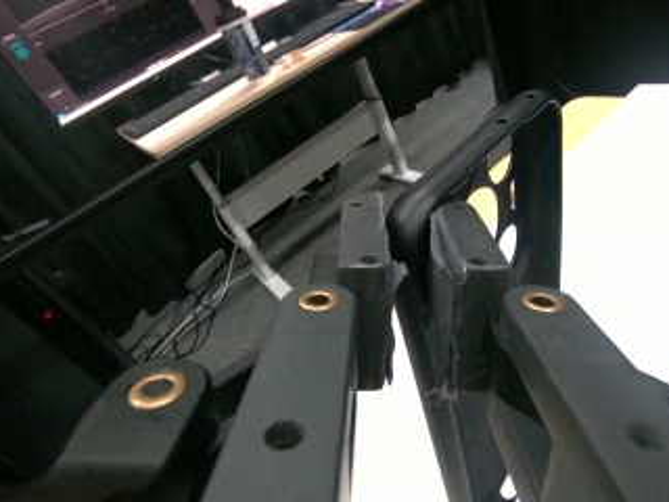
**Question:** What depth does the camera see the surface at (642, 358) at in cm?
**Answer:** about 31.4 cm

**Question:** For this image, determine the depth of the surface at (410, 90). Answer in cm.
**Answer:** about 250.2 cm

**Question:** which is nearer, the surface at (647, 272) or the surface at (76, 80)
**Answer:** the surface at (647, 272)

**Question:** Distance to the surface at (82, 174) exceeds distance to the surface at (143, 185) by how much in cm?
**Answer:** about 82.0 cm

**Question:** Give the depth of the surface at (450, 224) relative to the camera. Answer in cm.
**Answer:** about 9.5 cm

